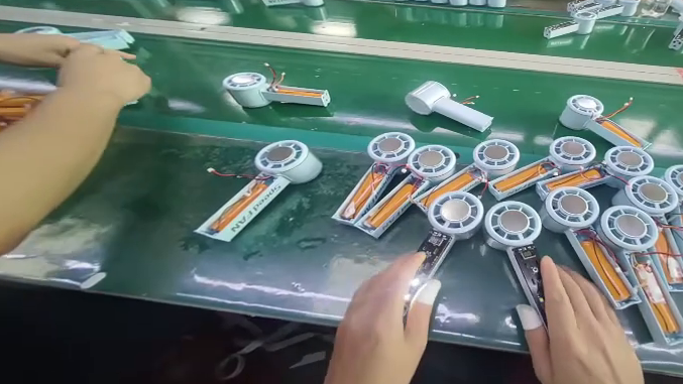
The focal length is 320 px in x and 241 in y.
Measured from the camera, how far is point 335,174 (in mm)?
493

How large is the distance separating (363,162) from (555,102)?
0.365 m

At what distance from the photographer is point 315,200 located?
0.477 m

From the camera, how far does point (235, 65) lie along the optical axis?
30.47 inches

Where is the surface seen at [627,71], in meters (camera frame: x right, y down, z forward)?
(0.541, -0.299, 0.442)

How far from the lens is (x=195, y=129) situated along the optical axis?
63.5cm

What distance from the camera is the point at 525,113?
483mm

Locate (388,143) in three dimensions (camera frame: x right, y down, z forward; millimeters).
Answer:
(52, -77, 421)

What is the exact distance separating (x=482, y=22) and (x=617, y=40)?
18.86 inches

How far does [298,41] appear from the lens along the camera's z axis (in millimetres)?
786

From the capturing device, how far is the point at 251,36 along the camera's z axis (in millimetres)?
839

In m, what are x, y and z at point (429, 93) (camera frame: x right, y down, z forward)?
(0.125, -0.206, 0.497)

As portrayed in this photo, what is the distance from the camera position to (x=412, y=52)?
26.03 inches

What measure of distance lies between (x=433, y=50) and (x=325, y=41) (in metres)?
0.264

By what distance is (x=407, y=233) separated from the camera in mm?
408
